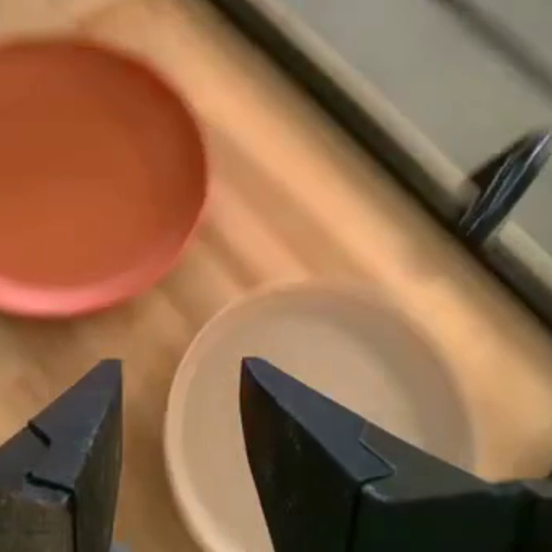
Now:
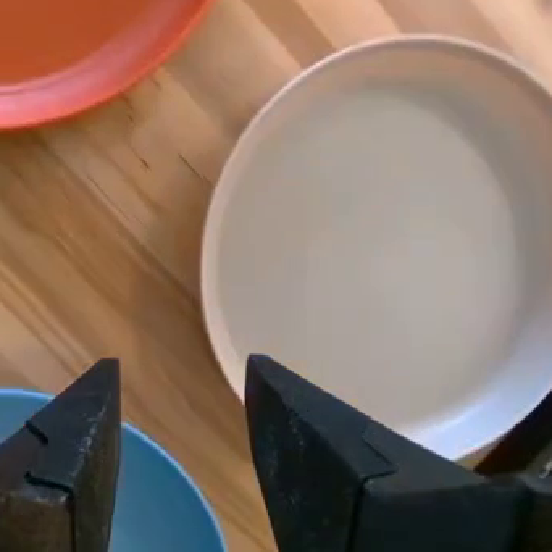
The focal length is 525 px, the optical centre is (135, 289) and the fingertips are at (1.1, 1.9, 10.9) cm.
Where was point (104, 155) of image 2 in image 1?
[109, 343]
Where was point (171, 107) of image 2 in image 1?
[157, 315]
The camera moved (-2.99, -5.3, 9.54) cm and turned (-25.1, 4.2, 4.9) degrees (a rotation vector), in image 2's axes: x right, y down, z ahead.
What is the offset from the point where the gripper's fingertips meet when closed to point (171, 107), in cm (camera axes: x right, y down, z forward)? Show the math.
Same point in image 1: (157, 315)
Lens distortion: small
Corrected for the turn = (157, 315) rotated by (25.1, -4.2, -4.9) degrees = (110, 74)
Shift in x = 110 - 171 = -61 px
Pixels from centre = 110 - 135 = -25 px
Depth = (focal length * move right - pixels from centre * move ahead) / shift = (525 * (-2.99) - (-25) * 9.54) / (-61) = (-1569.75 - (-238.5)) / (-61) = -1331.25 / (-61) = 21.8 cm
Right of the camera = (x - centre x) * depth / focal length = (171 - 135) * 21.8 / 525 = 1.5 cm
Down from the camera = (y - centre y) * depth / focal length = (107 - 289) * 21.8 / 525 = -7.6 cm
From the fingertips = (right, down, depth) - fingertips = (1.5, -7.6, 21.8) - (1.1, 1.9, 10.9) = (0.4, -9.5, 10.9) cm
Is that point where the fingertips would close? no
